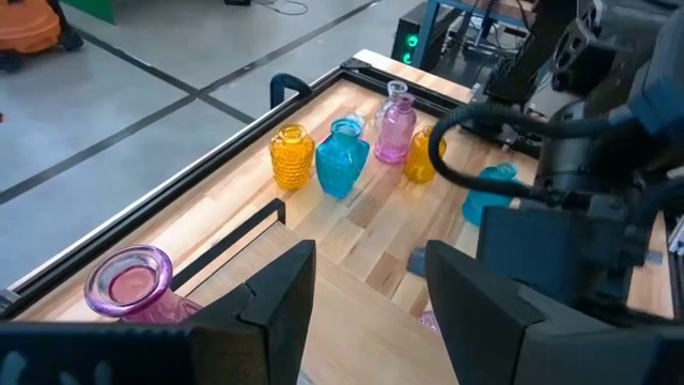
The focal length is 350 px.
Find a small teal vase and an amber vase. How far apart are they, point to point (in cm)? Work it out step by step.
Small teal vase: pixel (343, 150), depth ≈ 51.7 cm
Amber vase: pixel (291, 148), depth ≈ 53.0 cm
Offset across the image ≈ 8.0 cm
Depth offset = 53.0 − 51.7 = 1.3 cm
Distance = √(offset across the image² + depth offset²) = √(8.0² + 1.3²) = 8.1 cm
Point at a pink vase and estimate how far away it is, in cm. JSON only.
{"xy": [129, 294], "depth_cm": 14.8}
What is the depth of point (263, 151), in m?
0.647
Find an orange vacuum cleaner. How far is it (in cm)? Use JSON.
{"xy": [36, 30], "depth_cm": 221.9}
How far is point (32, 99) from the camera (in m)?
2.018
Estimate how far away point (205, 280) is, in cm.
30.3
